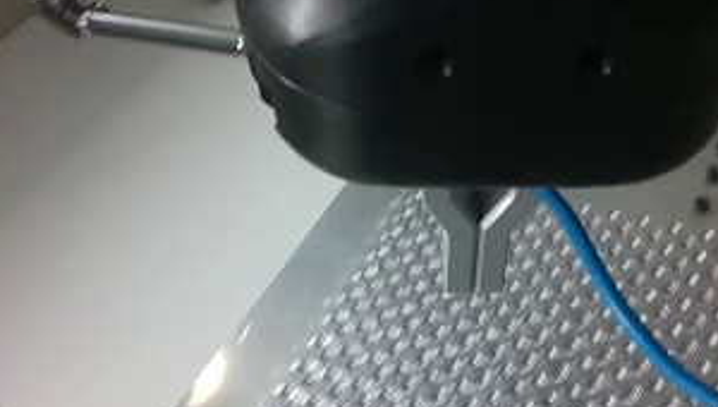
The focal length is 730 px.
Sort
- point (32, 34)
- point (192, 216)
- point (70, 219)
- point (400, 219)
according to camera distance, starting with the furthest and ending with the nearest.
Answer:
point (32, 34), point (70, 219), point (192, 216), point (400, 219)

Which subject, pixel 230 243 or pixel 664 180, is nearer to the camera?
pixel 664 180

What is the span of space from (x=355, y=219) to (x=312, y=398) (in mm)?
150

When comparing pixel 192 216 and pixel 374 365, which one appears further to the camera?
pixel 192 216

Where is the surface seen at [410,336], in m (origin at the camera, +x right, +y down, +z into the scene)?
(0.032, 0.083, 0.448)

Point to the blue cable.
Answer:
(668, 374)

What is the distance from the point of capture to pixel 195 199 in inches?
67.01

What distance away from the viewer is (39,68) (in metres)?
2.355

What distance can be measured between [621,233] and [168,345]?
1113 millimetres

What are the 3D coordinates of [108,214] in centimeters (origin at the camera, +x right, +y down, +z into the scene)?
(-57.6, 2.7, 174.3)

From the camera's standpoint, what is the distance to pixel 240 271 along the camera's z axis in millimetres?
1499

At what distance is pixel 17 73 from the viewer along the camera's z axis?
7.750 ft

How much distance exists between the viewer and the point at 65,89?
7.278 feet

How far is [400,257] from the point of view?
0.498 metres

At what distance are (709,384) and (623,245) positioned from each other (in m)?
0.110

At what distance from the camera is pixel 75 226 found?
1745 millimetres

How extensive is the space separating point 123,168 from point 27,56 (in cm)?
81.7

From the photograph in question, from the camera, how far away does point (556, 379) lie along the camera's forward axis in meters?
0.399
